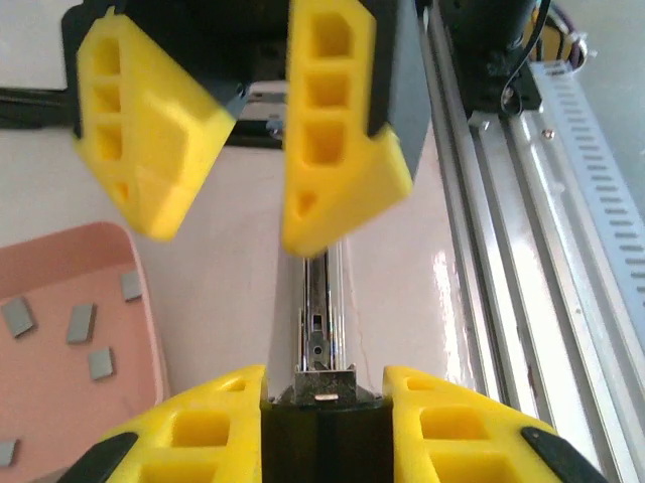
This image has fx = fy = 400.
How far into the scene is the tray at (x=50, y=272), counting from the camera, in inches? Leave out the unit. 10.1
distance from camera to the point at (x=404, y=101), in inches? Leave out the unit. 3.6
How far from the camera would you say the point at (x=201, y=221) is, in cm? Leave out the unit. 29.3
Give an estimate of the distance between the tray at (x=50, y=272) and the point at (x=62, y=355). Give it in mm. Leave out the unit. 55
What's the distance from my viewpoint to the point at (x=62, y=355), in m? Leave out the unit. 0.242
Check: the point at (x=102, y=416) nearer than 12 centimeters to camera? No
